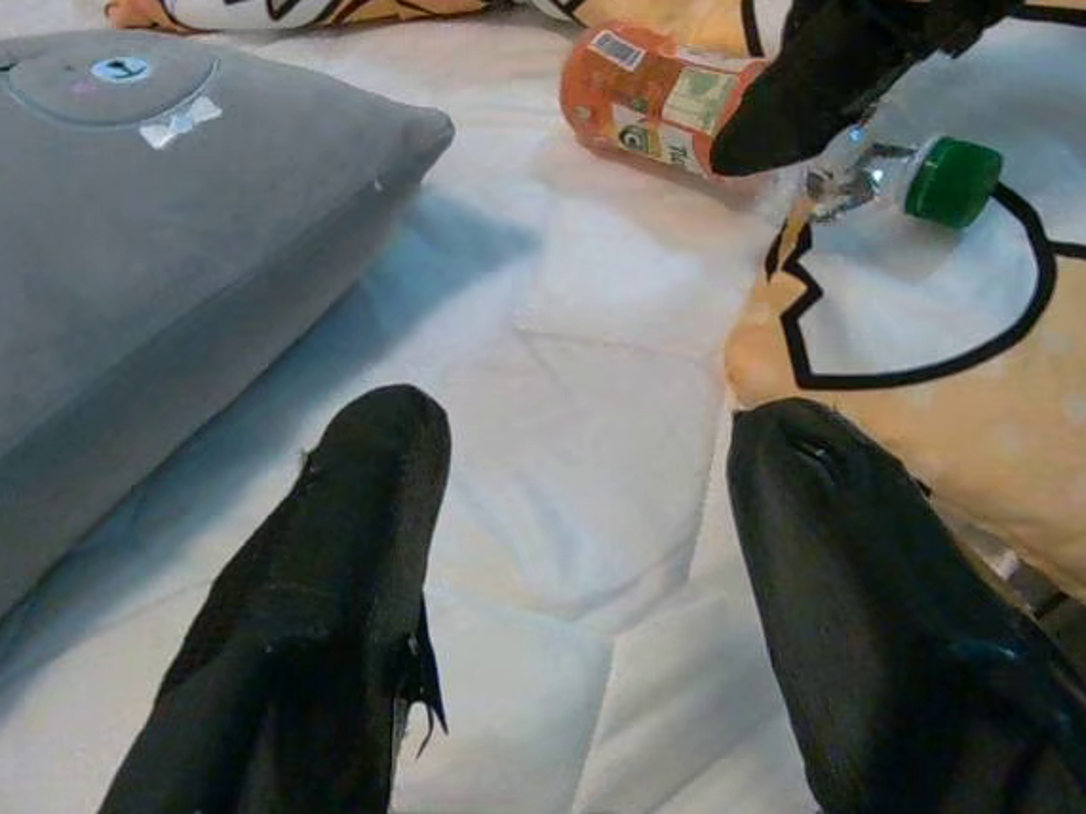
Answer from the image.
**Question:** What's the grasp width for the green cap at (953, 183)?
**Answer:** 2.7 cm.

